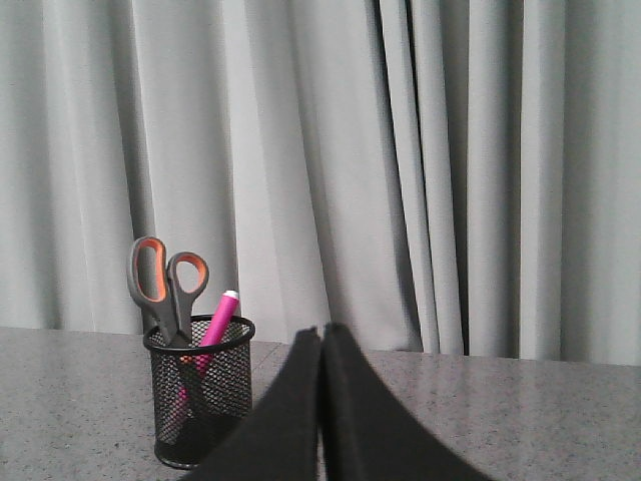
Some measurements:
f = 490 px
[INFO] estimated depth of the spot at pixel x=398, y=162: 62 cm
[INFO] depth to the spot at pixel x=297, y=41: 65 cm
[INFO] the spot at pixel x=63, y=124 distance from lens: 74 cm
